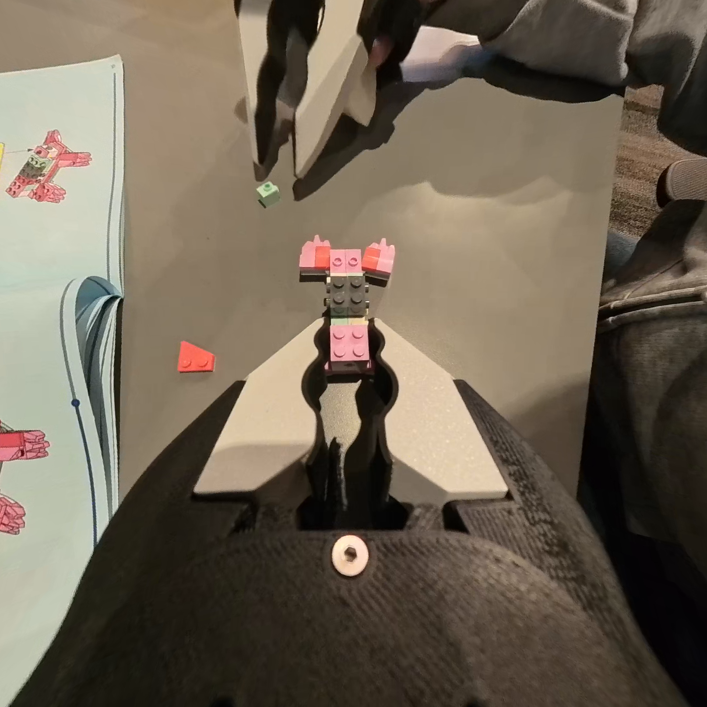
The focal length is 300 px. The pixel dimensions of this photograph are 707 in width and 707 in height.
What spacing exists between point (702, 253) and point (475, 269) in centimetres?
11.0

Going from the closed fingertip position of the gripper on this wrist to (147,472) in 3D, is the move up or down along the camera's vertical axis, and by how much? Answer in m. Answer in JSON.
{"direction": "down", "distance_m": 0.042}

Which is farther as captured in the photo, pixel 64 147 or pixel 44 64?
pixel 44 64

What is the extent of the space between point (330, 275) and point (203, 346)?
7.5cm

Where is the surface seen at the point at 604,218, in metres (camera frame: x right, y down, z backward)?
(0.157, -0.085, -0.186)

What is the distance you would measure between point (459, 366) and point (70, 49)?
1.168 ft

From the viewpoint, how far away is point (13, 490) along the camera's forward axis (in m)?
0.122

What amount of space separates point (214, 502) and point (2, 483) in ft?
0.431

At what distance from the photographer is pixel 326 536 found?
0.053 m

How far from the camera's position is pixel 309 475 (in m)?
0.069

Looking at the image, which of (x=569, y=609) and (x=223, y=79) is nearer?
(x=569, y=609)

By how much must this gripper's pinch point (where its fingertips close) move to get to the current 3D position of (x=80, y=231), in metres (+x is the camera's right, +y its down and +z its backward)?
(-0.155, -0.054, -0.016)

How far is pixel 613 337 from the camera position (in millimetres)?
170

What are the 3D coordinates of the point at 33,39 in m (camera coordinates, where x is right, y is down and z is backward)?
(-0.238, -0.233, -0.220)

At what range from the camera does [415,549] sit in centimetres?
5.1

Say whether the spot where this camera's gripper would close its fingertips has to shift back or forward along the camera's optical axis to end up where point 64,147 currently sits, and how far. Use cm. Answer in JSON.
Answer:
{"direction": "forward", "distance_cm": 3.7}

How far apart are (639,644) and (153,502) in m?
0.087

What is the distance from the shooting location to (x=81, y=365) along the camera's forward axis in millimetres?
124

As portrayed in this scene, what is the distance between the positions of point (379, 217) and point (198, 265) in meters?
0.110

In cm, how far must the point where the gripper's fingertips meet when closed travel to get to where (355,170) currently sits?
11.1

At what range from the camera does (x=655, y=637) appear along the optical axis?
0.192 meters

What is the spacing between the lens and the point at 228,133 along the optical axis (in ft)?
0.652

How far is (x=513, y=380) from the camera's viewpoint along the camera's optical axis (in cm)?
15.3

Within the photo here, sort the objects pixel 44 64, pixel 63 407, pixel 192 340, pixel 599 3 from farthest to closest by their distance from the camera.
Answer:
1. pixel 44 64
2. pixel 599 3
3. pixel 192 340
4. pixel 63 407

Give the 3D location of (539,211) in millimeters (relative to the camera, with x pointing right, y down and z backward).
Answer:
(117, -89, -187)

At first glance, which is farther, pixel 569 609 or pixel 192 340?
pixel 192 340

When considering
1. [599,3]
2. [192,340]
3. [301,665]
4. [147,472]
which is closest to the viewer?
[301,665]
